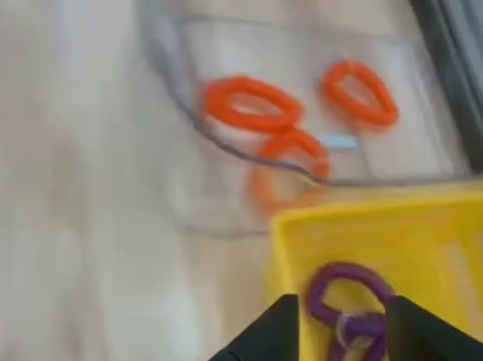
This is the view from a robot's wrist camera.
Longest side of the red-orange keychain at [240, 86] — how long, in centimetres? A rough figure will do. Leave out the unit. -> 6
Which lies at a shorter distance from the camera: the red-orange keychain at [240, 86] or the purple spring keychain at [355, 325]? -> purple spring keychain
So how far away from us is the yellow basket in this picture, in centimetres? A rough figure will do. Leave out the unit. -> 27
